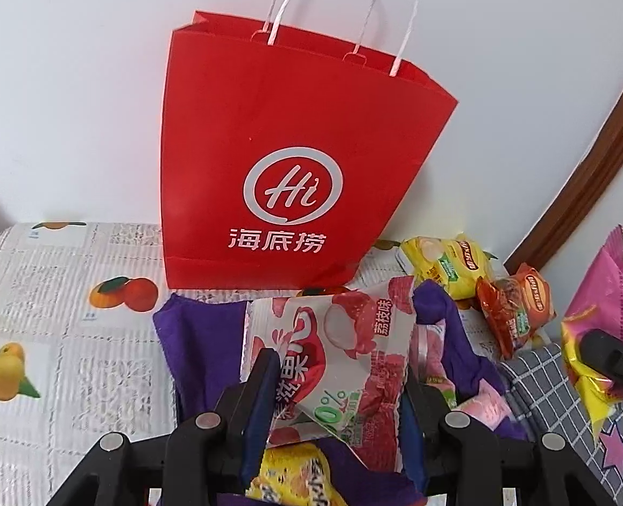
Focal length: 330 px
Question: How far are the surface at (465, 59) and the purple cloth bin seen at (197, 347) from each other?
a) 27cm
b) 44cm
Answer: b)

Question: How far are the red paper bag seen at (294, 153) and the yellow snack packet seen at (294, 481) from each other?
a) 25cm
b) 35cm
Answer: a)

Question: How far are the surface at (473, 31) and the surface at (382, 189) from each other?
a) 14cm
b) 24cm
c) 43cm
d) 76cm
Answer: b)

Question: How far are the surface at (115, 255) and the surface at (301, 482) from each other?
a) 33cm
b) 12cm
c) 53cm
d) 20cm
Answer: a)

